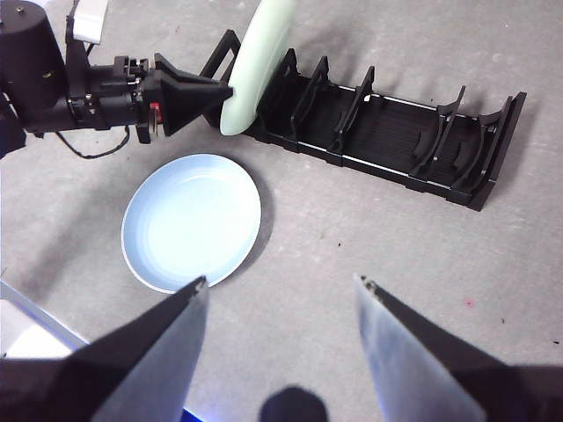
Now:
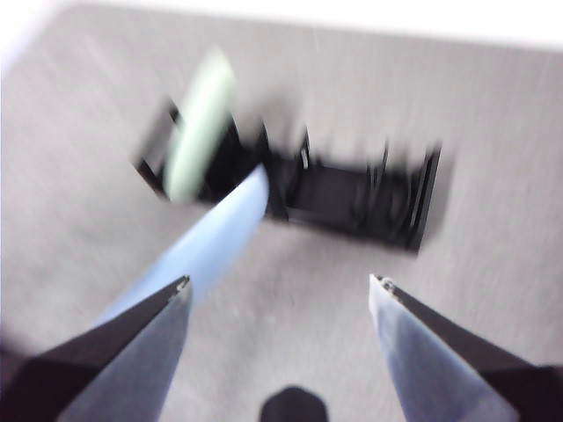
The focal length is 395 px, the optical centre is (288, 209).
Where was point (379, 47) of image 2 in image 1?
out of view
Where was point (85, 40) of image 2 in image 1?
out of view
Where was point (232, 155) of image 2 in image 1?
[288, 92]
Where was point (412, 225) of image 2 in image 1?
[480, 175]
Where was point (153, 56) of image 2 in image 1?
out of view
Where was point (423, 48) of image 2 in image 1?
out of view
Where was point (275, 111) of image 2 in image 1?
[340, 45]
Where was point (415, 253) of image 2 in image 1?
[478, 208]
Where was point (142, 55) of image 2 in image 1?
out of view
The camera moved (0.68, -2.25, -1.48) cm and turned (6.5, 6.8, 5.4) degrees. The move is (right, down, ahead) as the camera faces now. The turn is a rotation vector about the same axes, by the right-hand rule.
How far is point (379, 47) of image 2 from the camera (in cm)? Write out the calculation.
In image 1: out of view, so can't triangulate
Depth ≈ 70.9 cm
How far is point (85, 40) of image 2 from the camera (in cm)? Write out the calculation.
In image 1: out of view, so can't triangulate
Depth ≈ 83.9 cm
